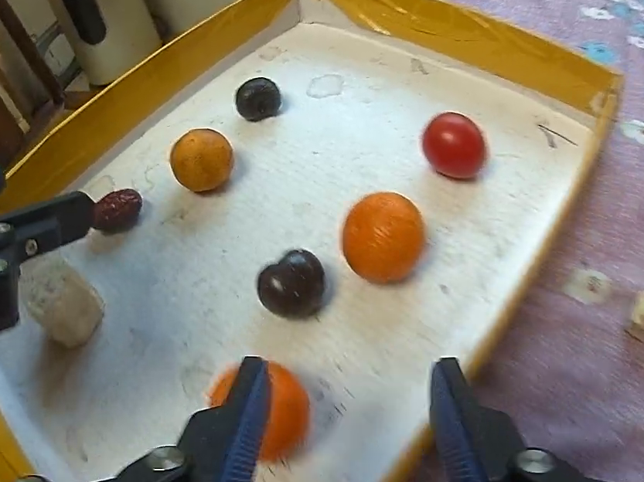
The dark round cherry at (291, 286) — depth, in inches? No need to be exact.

7

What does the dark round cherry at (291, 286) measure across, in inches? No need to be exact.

1

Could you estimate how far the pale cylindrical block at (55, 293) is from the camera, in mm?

167

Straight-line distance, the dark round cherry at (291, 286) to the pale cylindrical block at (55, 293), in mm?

99

